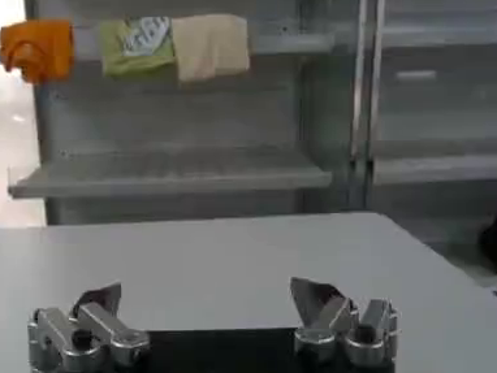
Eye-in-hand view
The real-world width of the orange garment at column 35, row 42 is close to 18.9 cm.
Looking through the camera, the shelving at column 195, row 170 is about 123.5 cm away.
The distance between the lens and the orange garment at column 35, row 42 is 105.5 cm.
